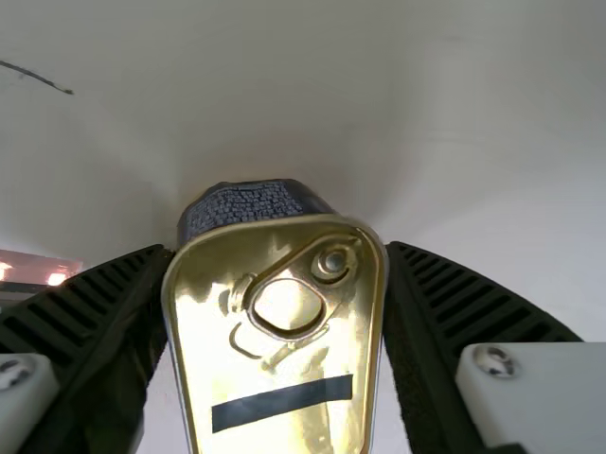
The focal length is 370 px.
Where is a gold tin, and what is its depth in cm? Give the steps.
Pixel: (284, 363)
Endpoints: (169, 333), (379, 333)
Size in the image = 379 - 169 = 210 px
True size: about 5.5 cm
Depth = focal length * true size / size in the image = 370 * 5.5 / 210 = 9.7 cm
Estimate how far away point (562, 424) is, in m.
0.06
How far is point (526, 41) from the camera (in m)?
0.12
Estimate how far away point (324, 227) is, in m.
0.09
